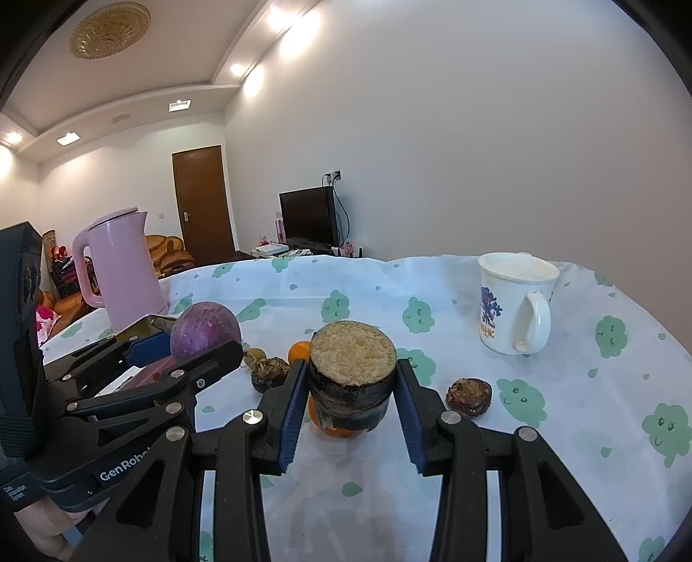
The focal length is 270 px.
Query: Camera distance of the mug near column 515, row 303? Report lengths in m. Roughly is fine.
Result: about 0.2 metres
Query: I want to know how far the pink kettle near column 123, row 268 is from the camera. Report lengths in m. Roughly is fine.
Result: about 0.3 metres
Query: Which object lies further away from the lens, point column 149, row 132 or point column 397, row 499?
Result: point column 149, row 132
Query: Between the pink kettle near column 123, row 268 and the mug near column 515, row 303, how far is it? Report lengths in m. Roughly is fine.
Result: about 0.6 metres
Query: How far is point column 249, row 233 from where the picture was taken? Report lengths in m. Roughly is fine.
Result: about 3.5 metres
